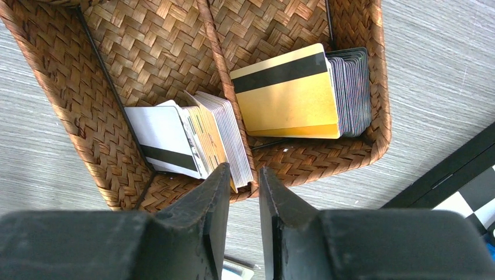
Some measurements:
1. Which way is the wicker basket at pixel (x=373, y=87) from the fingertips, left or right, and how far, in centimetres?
8.1 centimetres right
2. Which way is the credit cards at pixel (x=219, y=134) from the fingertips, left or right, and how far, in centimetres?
1.5 centimetres left
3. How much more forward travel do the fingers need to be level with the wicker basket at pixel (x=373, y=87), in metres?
0.044 metres
